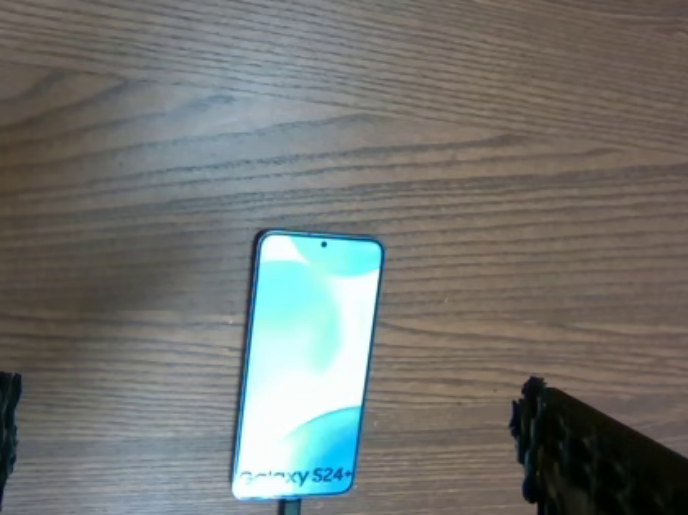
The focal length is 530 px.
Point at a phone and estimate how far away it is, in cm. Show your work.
Position in the image: (316, 270)
Edges: (245, 362), (367, 374)
Size in the image = sqrt((367 - 245)^2 + (374 - 362)^2) = 123 px
Physical size ≈ 7.4 cm
Distance from the camera = focal length * physical size / size in the image = 530 * 7.4 / 123 = 31.9 cm
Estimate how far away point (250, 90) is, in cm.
28.3
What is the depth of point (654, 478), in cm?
6.7
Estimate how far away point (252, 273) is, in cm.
29.7
